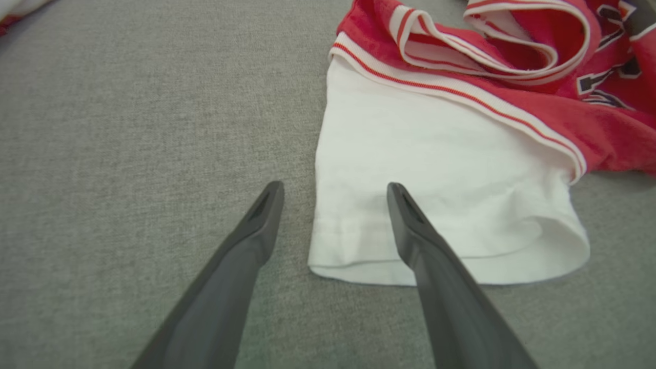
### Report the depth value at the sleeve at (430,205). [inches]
Around 5 in

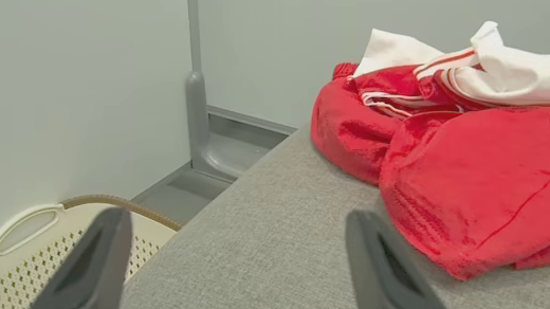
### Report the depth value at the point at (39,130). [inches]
Around 25 in

